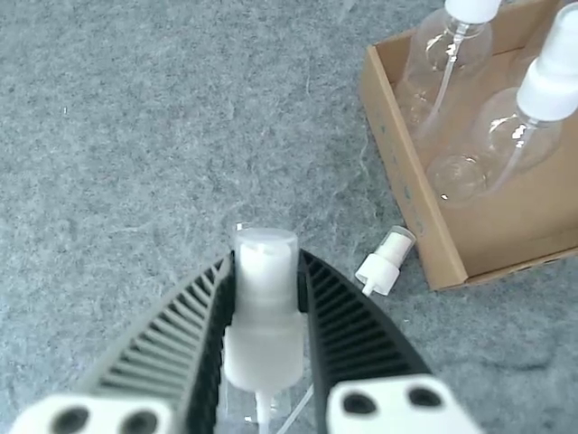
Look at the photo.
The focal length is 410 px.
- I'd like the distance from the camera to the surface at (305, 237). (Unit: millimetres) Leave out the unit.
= 270
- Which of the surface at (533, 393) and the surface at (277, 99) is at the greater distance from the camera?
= surface at (277, 99)
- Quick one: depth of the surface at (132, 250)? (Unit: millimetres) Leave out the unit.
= 276
